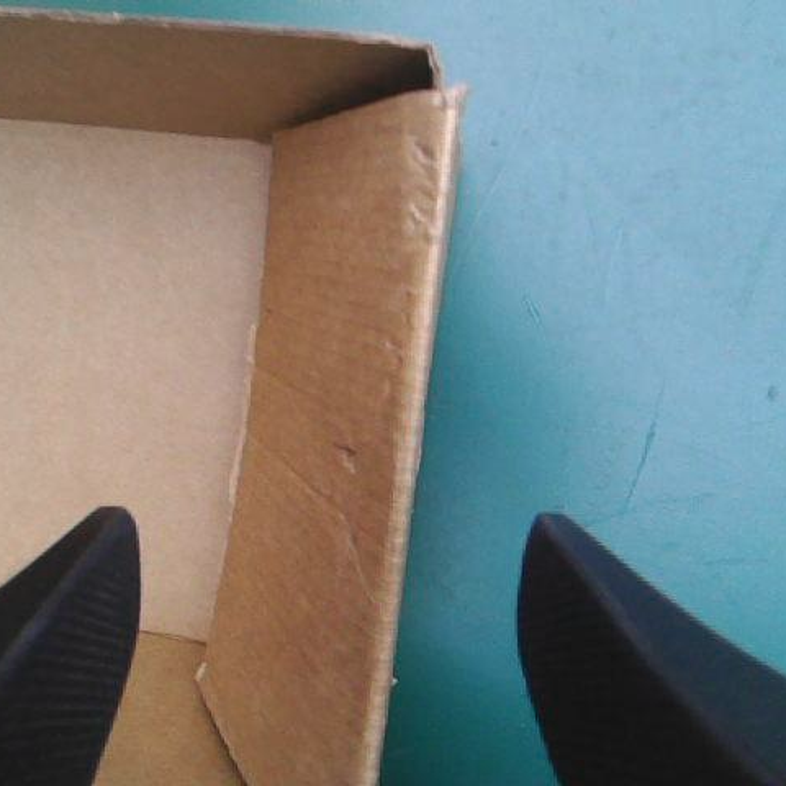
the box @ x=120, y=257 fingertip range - 7 inches.
